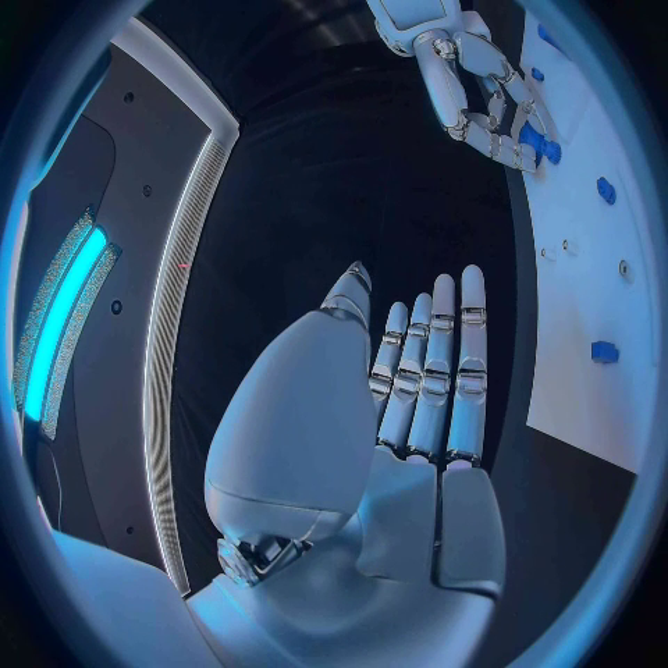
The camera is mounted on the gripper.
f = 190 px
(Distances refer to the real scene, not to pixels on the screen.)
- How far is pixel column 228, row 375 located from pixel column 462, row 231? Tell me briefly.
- 39.1 inches or so.
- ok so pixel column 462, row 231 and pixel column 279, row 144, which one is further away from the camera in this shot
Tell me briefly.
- Pixel column 279, row 144 is the farther one.
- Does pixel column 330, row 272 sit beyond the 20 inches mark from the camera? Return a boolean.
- true
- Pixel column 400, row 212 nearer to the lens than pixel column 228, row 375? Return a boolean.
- true
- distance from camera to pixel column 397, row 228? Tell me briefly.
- Somewhere near 22.8 inches.
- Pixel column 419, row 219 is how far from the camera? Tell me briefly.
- 21.8 inches.
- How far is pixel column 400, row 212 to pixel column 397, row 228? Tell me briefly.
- My estimate is 2.2 inches.
